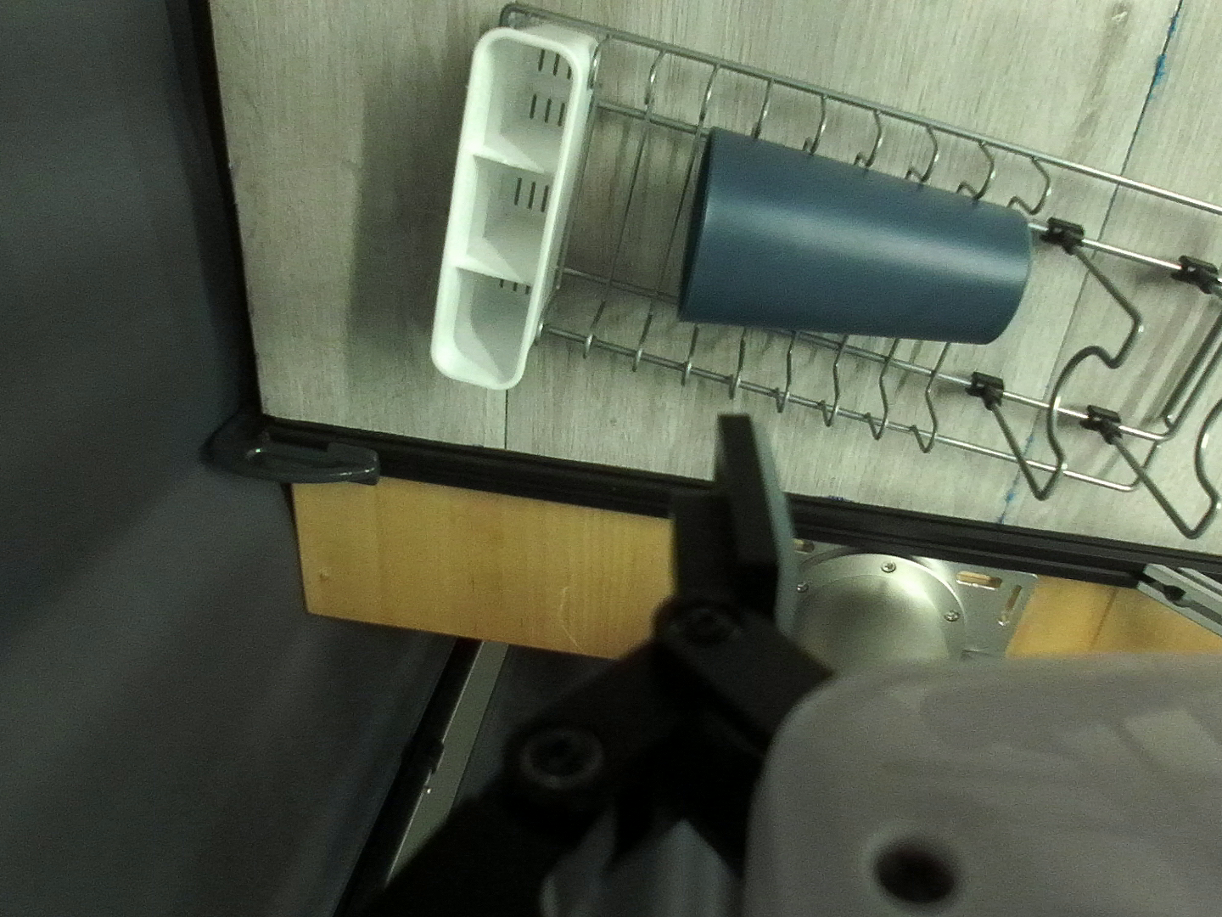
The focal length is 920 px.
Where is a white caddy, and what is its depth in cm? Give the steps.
Location: (568, 169)
Opposite edges: (452, 195), (568, 214)
Apparent size = √((568 - 452)² + (214 - 195)²) = 118 px
Real size ≈ 5.0 cm
Distance from the camera = focal length · real size / apparent size = 920 · 5.0 / 118 = 39.0 cm
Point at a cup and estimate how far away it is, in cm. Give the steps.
Location: (865, 245)
Opposite edges: (691, 223), (1029, 278)
Apparent size = √((1029 - 691)² + (278 - 223)²) = 342 px
Real size ≈ 15.4 cm
Distance from the camera = focal length · real size / apparent size = 920 · 15.4 / 342 = 41.4 cm
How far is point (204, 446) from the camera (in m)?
0.542
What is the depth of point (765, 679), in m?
0.098
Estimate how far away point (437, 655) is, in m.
0.844
